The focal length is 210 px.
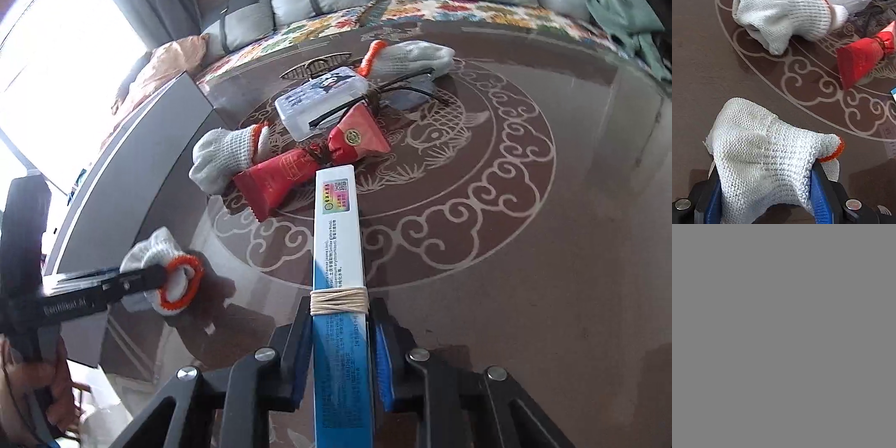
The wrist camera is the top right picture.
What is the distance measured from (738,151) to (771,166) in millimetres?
20

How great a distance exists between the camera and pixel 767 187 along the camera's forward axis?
0.108 m

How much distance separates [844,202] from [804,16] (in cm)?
14.9

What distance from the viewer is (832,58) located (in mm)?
207

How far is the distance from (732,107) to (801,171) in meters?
0.053

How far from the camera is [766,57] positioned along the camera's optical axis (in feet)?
0.605

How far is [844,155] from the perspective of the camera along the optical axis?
0.174 meters

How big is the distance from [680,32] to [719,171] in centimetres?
14.1

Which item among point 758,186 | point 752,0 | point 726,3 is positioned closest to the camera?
point 758,186

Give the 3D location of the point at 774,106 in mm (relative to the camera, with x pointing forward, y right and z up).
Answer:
(170, -8, 4)

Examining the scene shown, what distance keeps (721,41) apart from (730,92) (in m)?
0.051

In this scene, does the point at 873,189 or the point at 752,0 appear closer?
the point at 752,0

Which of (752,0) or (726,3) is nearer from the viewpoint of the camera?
(752,0)

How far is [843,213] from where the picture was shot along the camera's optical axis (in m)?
0.079

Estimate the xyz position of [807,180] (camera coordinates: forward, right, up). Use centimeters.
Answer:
(10.7, 1.3, -3.6)

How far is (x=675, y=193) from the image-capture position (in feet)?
0.413

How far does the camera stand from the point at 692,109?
0.150 metres

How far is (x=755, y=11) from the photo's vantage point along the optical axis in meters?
0.151

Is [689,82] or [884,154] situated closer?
[689,82]

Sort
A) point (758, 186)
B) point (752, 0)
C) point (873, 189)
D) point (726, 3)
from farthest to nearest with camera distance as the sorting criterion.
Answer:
point (726, 3), point (873, 189), point (752, 0), point (758, 186)

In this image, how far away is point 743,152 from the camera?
0.351 ft

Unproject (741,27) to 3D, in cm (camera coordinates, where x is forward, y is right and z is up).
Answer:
(18.8, -4.0, 8.1)

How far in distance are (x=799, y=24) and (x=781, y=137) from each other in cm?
10.5
